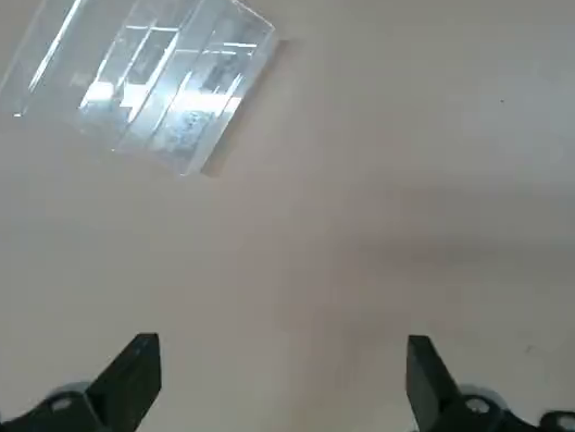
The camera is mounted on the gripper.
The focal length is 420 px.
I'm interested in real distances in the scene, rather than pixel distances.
How far from the point at column 365, row 289 is the point at column 113, row 311?
~40.9 cm
How far is the point at column 103, row 205 to the point at column 489, row 196?
~59.3 cm
How far into the scene is the point at column 104, row 164, counting from the camera?
~65.8 cm
what depth is the point at column 103, row 205 at
~67.0 cm
Does the point at column 435, row 410 appear deeper in the image than the point at column 489, row 196? (Y/N)
N
What's the z-distance of the point at column 113, row 311 from the camera?
~70.2 cm
distance from camera to the point at column 541, row 108?
~59.0 cm
